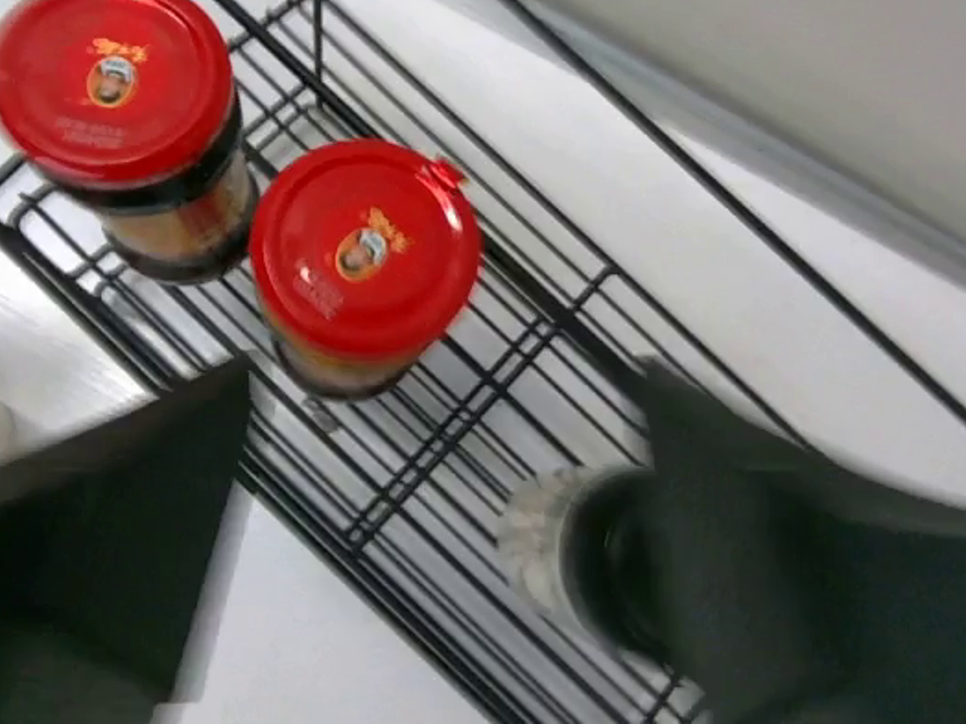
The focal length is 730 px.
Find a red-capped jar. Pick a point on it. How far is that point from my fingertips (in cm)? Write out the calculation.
Where the fingertips would meet: at (443, 369), depth ~ 14.9 cm
Red-capped jar: at (109, 83), depth ~ 20.4 cm
Ahead = object depth - fingertip depth = 20.4 - 14.9 = 5.5 cm
Right of the fingertips ~ -9.7 cm
Down from the fingertips ~ -7.4 cm
Straight-line distance = sqrt(ahead**2 + right**2 + down**2) = sqrt(5.5**2 + (-9.7)**2 + (-7.4)**2) = 13.4 cm
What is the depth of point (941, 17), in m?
0.418
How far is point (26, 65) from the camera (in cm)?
20.0
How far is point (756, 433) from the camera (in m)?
0.097
